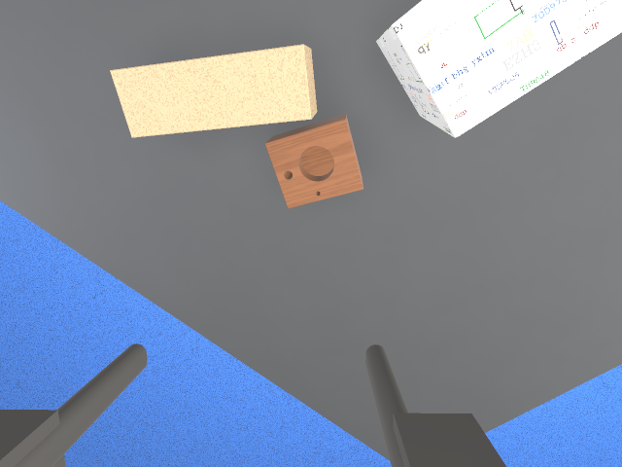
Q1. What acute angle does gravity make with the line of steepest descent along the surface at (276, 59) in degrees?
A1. 90°

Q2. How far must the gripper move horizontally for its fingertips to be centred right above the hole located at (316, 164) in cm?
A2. 0.3 centimetres

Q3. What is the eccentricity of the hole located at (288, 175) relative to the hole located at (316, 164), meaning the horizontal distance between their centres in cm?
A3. 3.0 centimetres

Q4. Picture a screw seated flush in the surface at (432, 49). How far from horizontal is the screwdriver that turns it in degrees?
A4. 90°

